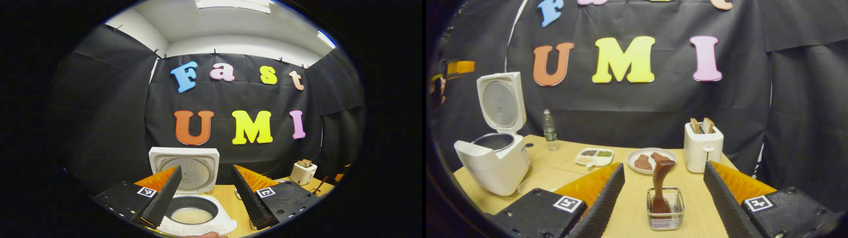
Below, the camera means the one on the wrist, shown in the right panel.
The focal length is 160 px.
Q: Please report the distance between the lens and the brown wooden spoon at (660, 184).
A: About 26.0 centimetres.
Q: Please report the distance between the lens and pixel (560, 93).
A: About 88.1 centimetres.
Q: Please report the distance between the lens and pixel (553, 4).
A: About 75.0 centimetres.
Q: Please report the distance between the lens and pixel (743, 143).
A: About 84.3 centimetres.
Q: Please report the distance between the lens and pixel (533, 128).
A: About 93.5 centimetres.
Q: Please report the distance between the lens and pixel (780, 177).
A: About 59.2 centimetres.
